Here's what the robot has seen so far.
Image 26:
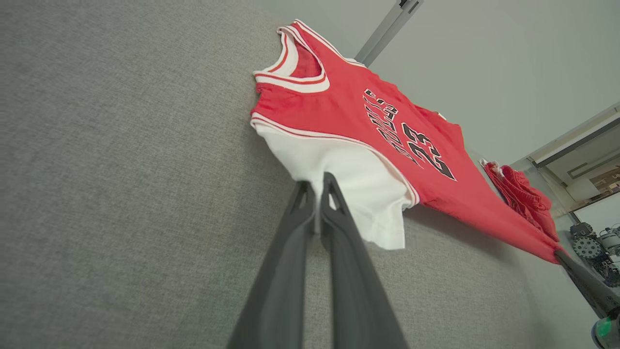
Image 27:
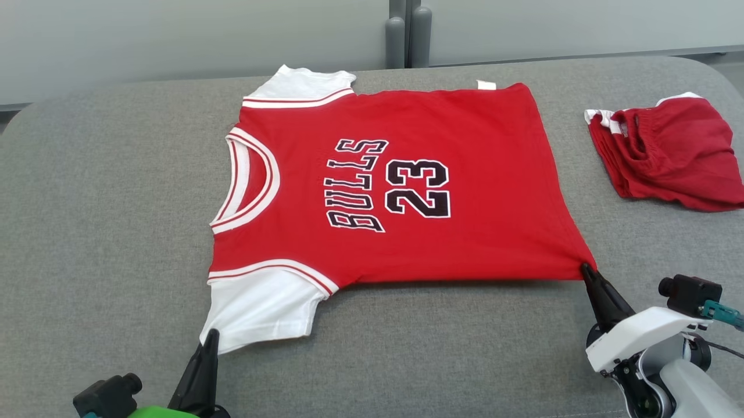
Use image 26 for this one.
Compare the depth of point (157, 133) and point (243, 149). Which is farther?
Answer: point (243, 149)
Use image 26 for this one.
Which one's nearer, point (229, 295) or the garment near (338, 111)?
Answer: point (229, 295)
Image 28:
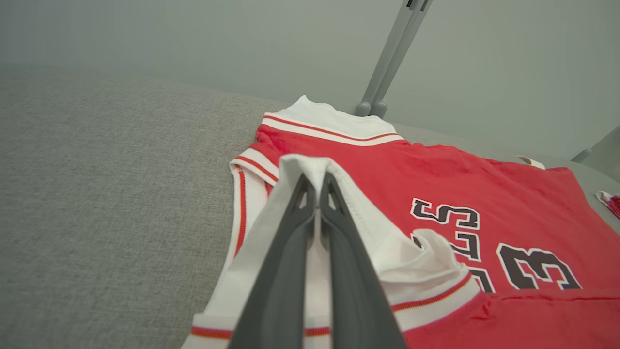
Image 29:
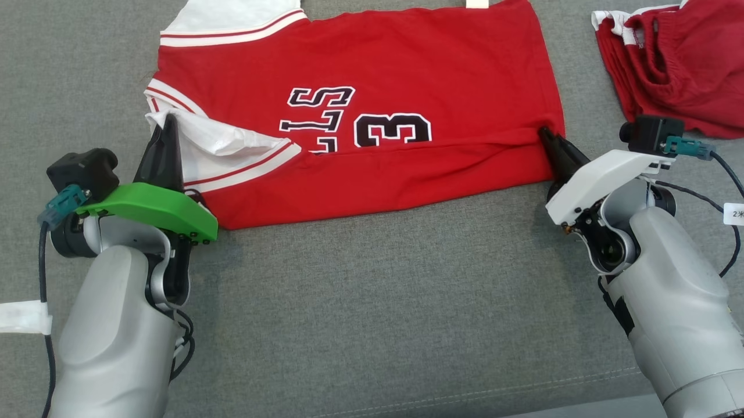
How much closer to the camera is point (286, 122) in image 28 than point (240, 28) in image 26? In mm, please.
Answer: 42
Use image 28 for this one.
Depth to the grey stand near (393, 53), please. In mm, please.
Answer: 538
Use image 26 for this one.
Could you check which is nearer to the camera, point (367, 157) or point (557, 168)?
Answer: point (367, 157)
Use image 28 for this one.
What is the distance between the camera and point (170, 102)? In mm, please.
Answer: 233
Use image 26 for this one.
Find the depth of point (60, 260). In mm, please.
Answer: 101
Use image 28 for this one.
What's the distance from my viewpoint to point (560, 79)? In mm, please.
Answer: 630
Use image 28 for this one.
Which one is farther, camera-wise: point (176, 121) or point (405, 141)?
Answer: point (405, 141)
